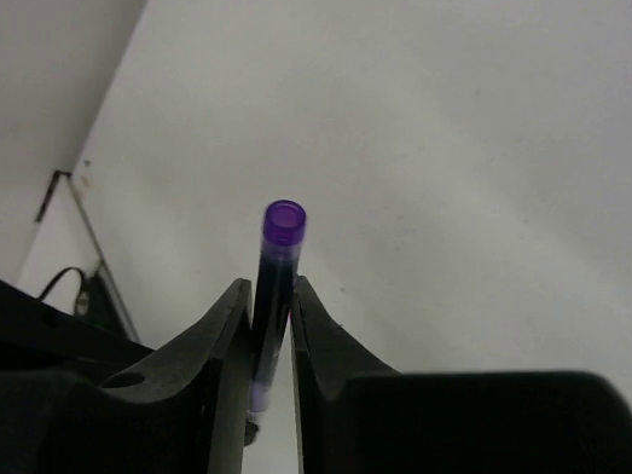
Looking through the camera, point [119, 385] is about 0.069 m away.
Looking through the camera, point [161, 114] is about 0.505 m away.
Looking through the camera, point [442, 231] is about 0.281 m away.
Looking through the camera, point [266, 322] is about 0.131 m away.
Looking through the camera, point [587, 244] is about 0.232 m away.
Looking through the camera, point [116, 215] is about 0.545 m away.
